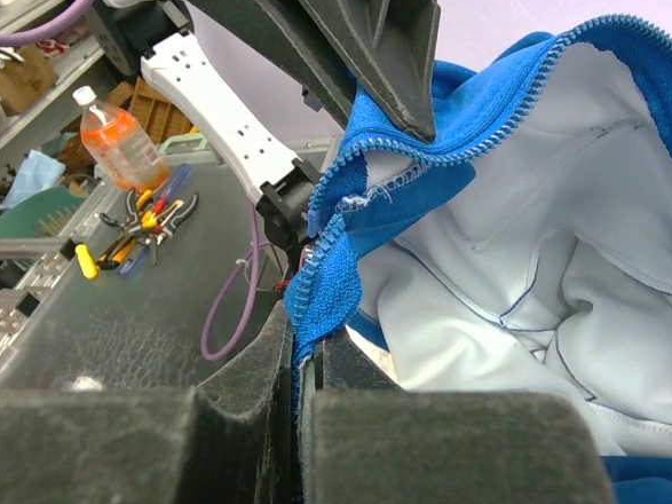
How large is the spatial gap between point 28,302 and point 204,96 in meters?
0.481

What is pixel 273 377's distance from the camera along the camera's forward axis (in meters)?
0.085

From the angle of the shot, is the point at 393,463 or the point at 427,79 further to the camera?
the point at 427,79

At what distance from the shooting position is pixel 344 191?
0.137 m

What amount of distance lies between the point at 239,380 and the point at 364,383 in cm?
2.3

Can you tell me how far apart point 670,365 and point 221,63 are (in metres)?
0.727

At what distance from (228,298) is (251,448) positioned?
22.24 inches

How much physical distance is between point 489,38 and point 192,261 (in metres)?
0.531

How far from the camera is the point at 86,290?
705 millimetres

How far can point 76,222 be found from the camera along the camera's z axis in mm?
849

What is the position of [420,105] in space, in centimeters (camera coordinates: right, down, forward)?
(2.7, -4.7, 14.4)

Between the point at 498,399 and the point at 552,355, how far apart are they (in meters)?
0.385

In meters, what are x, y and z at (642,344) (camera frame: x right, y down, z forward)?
(0.228, 0.068, 0.332)

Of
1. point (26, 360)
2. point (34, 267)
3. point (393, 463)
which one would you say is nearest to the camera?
point (393, 463)

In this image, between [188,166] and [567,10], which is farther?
[188,166]

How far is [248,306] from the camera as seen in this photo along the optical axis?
22.99 inches

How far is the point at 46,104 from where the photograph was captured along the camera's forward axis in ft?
6.804

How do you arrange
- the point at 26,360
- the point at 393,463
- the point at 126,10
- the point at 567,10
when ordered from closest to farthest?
1. the point at 393,463
2. the point at 126,10
3. the point at 567,10
4. the point at 26,360

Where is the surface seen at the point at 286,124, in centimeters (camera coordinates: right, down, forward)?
(-9.0, -23.3, 81.9)

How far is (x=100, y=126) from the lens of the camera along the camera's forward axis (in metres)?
0.748

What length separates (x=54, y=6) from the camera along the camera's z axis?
7.165ft

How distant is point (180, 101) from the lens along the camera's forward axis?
19.06 inches

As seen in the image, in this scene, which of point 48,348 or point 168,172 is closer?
point 48,348
